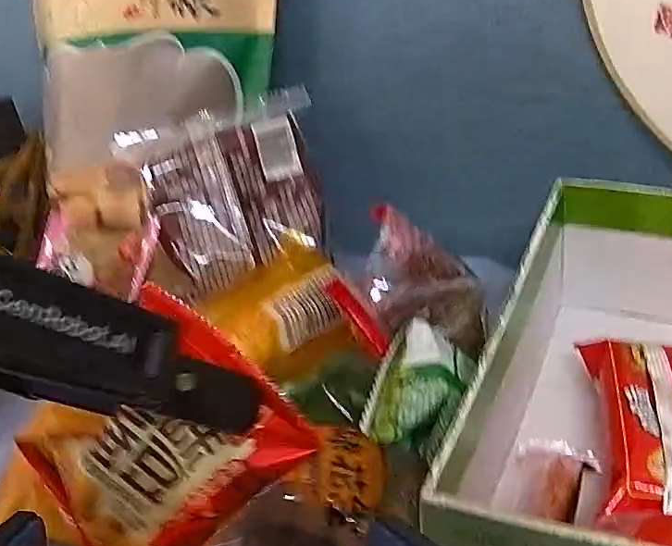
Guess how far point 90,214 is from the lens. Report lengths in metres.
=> 0.373 metres
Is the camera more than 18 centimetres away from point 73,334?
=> no
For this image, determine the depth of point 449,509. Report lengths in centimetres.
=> 15.8 centimetres
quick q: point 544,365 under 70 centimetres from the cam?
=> yes
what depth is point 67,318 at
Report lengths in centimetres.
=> 12.1 centimetres
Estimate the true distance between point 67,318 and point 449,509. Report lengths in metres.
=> 0.099 metres
